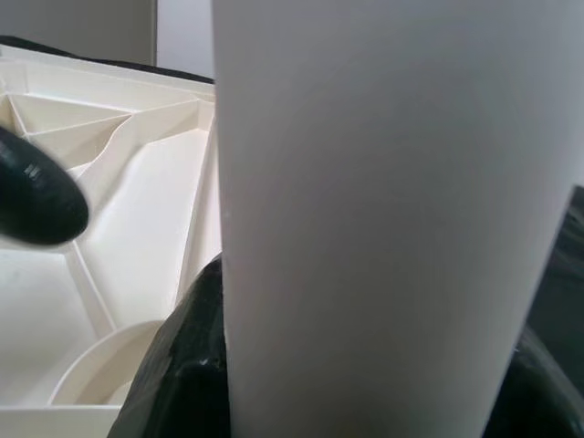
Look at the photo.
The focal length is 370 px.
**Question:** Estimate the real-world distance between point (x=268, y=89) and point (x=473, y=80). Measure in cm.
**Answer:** Approximately 2.5 centimetres

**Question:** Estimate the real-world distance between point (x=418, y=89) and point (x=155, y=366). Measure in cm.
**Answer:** Approximately 5.5 centimetres

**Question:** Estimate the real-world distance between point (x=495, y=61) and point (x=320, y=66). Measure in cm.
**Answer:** Approximately 2.0 centimetres

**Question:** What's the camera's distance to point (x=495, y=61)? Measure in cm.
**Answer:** Approximately 4.2 centimetres

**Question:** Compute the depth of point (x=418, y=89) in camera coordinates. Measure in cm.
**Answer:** Approximately 4.3 centimetres

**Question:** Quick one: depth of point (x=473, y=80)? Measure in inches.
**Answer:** Approximately 1.7 inches

